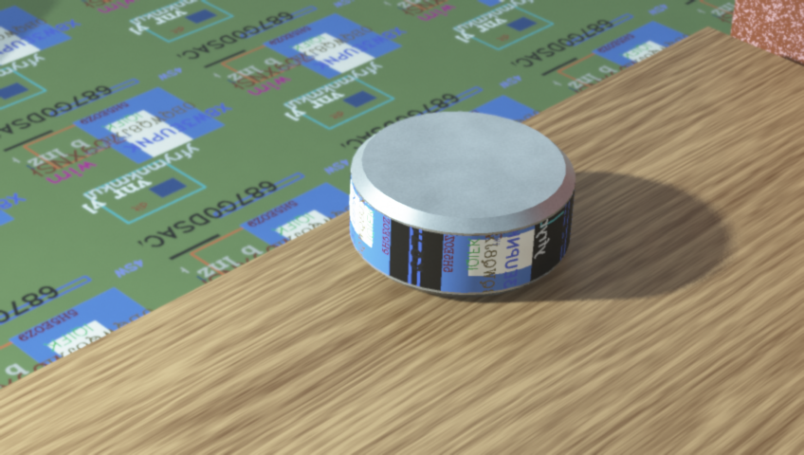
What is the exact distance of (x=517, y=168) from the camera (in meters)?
0.67

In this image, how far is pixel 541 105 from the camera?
223.5 cm

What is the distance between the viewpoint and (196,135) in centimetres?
214.9

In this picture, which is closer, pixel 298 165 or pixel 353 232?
pixel 353 232

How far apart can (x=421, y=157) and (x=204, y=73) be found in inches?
64.48

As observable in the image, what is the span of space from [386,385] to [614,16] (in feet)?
6.21

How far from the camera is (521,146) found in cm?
68.0

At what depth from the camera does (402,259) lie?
2.131 feet

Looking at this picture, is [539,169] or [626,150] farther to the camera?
[626,150]

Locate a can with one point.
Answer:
(461,204)

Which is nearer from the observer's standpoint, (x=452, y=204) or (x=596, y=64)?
(x=452, y=204)

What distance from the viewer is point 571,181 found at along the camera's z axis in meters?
0.66

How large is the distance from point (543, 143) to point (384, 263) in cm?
8.0

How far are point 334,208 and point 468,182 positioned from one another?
1.37m

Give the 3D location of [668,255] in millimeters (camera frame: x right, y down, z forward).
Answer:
(103, 11, 683)

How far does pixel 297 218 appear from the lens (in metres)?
2.00

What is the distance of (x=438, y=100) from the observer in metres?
2.24

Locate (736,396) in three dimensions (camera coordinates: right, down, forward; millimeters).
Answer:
(115, 58, 612)
